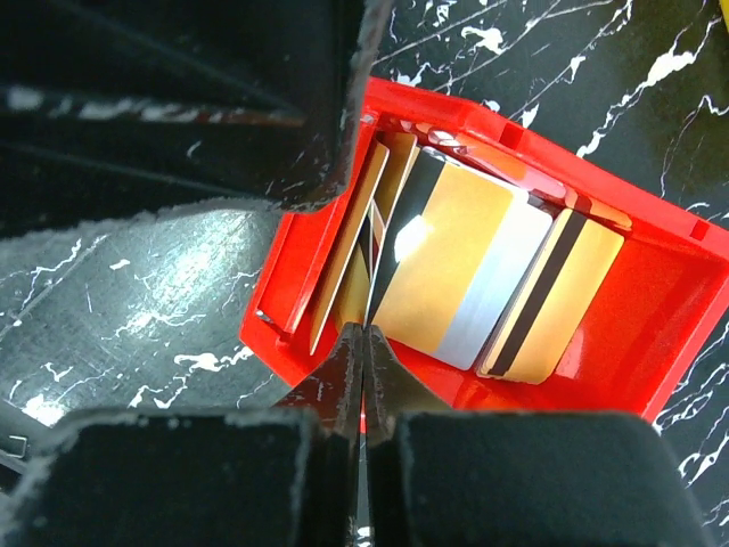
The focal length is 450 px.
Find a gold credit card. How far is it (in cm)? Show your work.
Location: (542, 316)
Opposite edges: (508, 379), (593, 221)
Apparent size = sqrt((593 - 508)**2 + (379 - 221)**2) = 179 px
Real size ~ 9.0 cm
Depth = focal length * real size / apparent size = 450 * 9.0 / 179 = 22.6 cm
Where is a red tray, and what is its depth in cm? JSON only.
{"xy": [662, 299], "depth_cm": 20.1}
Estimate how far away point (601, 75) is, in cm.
22.3
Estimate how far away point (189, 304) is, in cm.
21.9
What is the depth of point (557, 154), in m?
0.147
